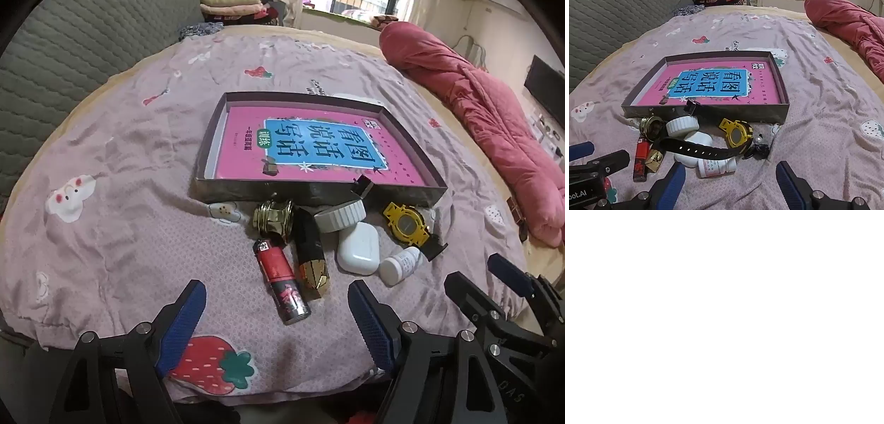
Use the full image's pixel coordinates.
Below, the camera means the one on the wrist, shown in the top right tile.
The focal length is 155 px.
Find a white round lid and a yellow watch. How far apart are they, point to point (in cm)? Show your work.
White round lid: at (683, 125), depth ≈ 20.9 cm
Yellow watch: at (735, 134), depth ≈ 22.3 cm
Gap across the image ≈ 7.5 cm
Depth gap = 22.3 − 20.9 = 1.4 cm
Total distance = √(gap across the image² + depth gap²) = √(7.5² + 1.4²) = 7.6 cm
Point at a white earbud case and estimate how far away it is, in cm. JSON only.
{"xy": [699, 138], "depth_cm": 22.5}
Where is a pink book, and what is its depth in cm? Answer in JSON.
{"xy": [718, 86], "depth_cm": 31.1}
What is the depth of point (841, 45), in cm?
59.6
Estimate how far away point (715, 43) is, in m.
0.52
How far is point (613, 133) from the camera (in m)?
0.23
